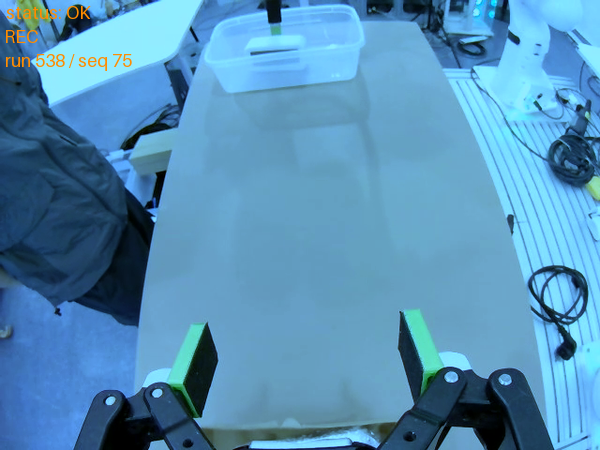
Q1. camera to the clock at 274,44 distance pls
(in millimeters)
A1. 599

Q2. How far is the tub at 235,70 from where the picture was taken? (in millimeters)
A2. 633

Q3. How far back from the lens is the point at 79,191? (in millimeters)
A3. 557

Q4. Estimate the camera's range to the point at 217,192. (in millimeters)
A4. 581

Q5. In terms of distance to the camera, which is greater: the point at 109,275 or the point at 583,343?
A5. point at 109,275

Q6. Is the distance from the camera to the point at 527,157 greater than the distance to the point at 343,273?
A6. yes

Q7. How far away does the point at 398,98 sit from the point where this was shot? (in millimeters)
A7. 645

